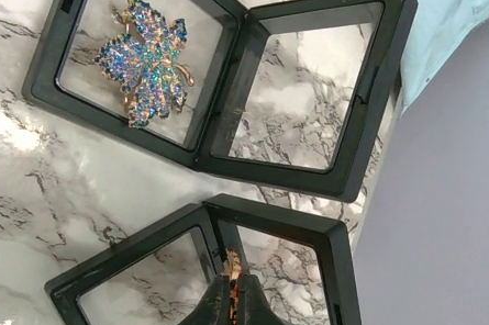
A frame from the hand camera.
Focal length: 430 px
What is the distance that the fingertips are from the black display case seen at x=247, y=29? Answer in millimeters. Approx. 102 millimeters.
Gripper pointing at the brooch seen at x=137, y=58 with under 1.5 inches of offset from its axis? No.
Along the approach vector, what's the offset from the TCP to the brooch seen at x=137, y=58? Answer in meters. Approx. 0.054 meters.
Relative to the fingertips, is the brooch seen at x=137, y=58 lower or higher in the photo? Higher.
